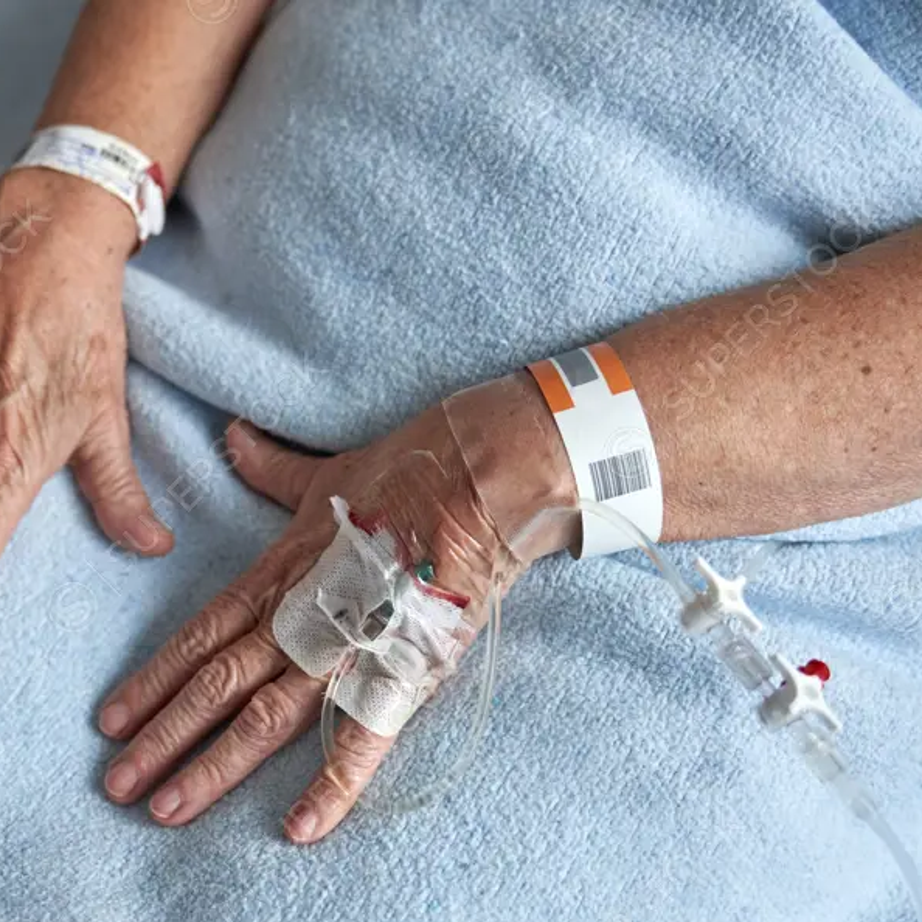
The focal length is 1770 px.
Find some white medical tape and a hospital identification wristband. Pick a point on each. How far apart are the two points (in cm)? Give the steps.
White medical tape: pixel (368, 626), depth ≈ 60.1 cm
Hospital identification wristband: pixel (603, 443), depth ≈ 59.4 cm
Difference across the image ≈ 10.1 cm
Depth difference = 60.1 − 59.4 = 0.7 cm
Distance = √(difference across the image² + depth difference²) = √(10.1² + 0.7²) = 10.1 cm
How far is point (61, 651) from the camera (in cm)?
63.8
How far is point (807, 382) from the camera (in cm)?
59.3
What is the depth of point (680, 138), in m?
0.630
